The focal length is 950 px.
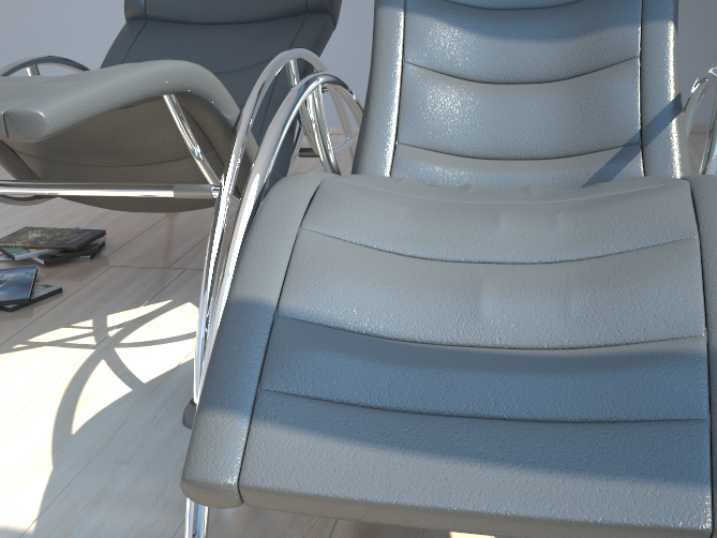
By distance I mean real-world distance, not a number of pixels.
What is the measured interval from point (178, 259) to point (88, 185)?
3.02 feet

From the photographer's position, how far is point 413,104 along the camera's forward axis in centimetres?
214

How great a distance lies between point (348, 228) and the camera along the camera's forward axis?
1367mm

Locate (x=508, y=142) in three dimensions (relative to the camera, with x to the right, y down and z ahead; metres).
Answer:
(0.33, -0.28, 2.11)

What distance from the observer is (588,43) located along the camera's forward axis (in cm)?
213

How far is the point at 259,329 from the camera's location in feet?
3.93

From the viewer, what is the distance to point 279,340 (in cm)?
119

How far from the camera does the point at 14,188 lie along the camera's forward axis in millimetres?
2107

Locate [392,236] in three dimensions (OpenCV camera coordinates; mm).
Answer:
(49, -47, 1361)

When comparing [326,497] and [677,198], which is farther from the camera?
[677,198]

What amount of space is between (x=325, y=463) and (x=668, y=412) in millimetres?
373

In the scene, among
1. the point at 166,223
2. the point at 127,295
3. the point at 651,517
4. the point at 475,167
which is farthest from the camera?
the point at 166,223

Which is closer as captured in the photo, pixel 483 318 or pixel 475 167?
pixel 483 318

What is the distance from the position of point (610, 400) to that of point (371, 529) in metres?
0.61

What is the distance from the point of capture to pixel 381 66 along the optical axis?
2.18 meters

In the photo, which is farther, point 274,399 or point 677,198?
point 677,198

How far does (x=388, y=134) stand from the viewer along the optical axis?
212 cm

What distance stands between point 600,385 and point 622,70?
1182 millimetres

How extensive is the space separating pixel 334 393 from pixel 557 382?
0.84 ft

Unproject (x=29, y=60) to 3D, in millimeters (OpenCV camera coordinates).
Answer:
(-919, -582, 2590)

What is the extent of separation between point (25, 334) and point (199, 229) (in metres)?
1.01

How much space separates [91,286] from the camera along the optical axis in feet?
9.04

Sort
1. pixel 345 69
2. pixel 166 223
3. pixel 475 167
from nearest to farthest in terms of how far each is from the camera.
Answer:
pixel 475 167, pixel 166 223, pixel 345 69
